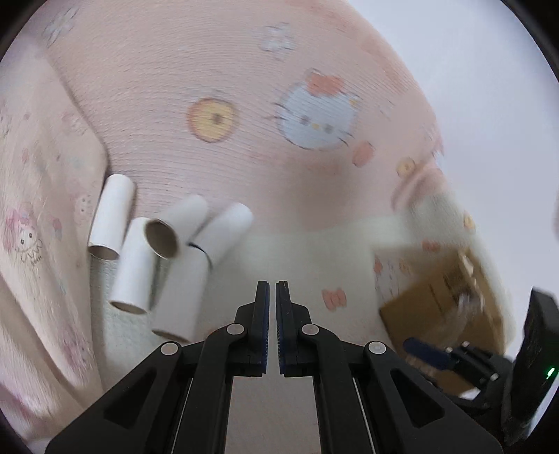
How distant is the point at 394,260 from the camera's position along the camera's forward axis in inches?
20.48

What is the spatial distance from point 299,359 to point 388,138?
552 millimetres

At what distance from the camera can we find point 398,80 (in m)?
0.326

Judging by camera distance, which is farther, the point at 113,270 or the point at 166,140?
the point at 166,140

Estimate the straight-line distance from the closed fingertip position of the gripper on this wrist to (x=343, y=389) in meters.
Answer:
0.088

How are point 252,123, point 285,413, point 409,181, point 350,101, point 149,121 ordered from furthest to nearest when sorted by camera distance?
1. point 409,181
2. point 350,101
3. point 252,123
4. point 149,121
5. point 285,413

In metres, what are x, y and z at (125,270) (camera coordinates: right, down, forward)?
(-0.141, 0.036, 0.168)

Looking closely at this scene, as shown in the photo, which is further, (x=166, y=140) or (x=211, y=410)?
(x=166, y=140)

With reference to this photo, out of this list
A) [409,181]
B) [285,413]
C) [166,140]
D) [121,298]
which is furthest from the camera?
[409,181]

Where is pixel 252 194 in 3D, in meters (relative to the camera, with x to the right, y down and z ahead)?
(-0.034, -0.063, 0.344)

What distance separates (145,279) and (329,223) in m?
0.377

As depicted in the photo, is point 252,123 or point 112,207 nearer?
point 112,207

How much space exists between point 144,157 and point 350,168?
1.363ft

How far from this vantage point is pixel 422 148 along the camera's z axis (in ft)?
1.671

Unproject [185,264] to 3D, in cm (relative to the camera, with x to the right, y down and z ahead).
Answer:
(-9.0, 3.3, 20.8)

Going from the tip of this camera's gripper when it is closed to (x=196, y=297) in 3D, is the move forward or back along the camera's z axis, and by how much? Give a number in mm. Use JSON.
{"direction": "forward", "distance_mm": 70}

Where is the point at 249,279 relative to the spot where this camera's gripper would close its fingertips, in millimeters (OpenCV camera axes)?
(-31, 27, 151)

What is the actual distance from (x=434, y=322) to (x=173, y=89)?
0.511 metres

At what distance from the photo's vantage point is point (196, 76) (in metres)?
0.198

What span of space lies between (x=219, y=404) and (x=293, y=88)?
35.6 centimetres

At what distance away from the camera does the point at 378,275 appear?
441mm

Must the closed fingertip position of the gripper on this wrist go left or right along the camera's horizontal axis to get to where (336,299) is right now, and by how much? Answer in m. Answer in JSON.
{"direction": "right", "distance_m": 0.108}

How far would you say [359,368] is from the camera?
6.2 cm

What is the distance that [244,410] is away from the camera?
0.170 m

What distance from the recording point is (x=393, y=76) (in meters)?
0.314

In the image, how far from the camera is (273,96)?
0.270 m

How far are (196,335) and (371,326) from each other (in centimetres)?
29.7
